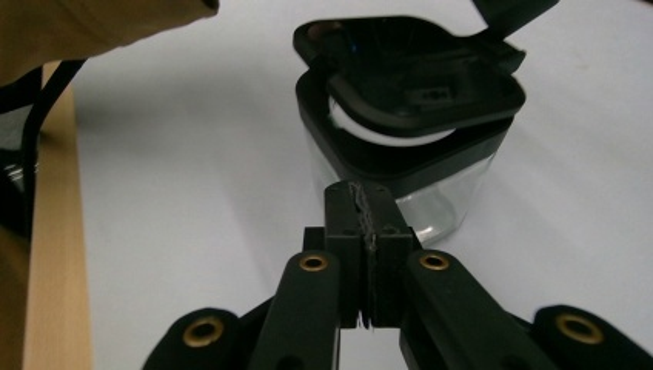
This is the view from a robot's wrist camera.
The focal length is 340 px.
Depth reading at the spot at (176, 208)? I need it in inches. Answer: 8.4 inches
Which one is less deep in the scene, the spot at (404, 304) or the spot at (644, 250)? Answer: the spot at (404, 304)
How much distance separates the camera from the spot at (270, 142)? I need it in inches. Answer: 9.5 inches
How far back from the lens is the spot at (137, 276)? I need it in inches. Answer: 7.4 inches
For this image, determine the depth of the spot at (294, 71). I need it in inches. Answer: 11.4 inches
